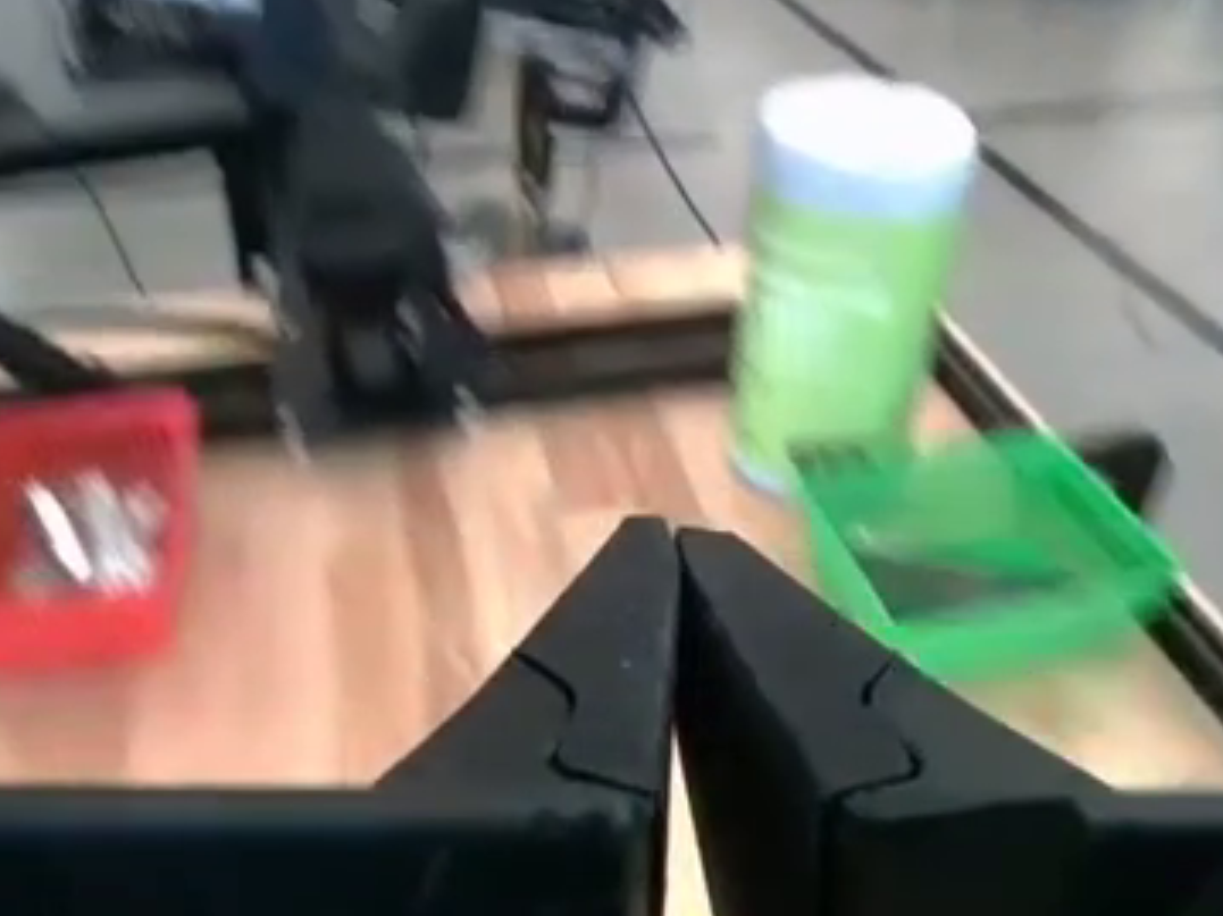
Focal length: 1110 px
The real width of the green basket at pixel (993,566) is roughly 16.3 centimeters.
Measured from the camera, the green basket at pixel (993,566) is 57.4 centimeters away.
